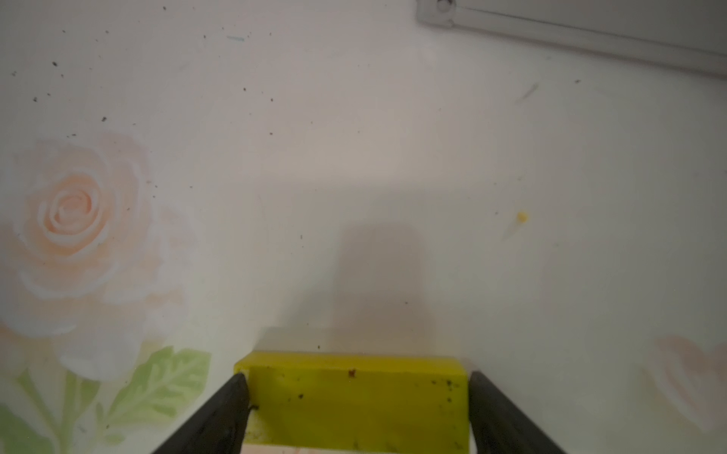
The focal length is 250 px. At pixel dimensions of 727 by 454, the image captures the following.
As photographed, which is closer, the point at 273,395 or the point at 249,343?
the point at 273,395

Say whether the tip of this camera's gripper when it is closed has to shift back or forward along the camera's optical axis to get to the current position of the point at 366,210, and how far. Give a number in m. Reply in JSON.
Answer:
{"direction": "forward", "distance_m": 0.018}

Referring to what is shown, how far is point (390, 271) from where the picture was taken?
11.1 centimetres

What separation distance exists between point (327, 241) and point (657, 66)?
152 millimetres

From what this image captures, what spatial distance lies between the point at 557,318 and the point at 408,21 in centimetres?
13.5

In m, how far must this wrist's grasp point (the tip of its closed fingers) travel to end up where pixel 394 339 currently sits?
0.02

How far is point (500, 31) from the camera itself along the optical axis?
111 mm

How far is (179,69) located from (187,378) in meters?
0.14

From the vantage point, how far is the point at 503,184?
0.11 metres

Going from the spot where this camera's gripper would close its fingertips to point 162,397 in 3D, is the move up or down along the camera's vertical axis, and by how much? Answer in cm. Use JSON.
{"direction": "down", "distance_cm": 1.9}

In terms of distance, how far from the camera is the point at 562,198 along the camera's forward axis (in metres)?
0.11

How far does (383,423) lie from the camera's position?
0.09m

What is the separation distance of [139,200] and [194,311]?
5.8 cm

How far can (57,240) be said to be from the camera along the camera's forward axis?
127 mm

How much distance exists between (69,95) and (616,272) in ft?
0.87

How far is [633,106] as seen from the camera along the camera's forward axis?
4.12 inches

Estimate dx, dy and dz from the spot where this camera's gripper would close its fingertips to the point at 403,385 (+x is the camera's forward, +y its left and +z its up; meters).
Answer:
(-0.007, -0.016, 0.002)

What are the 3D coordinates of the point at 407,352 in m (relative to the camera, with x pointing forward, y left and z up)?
(0.109, -0.022, -0.046)

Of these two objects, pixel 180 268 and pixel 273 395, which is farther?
pixel 180 268

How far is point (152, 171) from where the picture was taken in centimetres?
12.4

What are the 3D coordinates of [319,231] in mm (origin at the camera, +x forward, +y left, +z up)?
(115, 17, 2)

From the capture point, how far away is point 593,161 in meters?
0.10

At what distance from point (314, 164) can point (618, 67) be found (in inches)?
5.24

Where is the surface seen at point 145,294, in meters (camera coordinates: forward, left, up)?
(0.121, 0.100, -0.026)
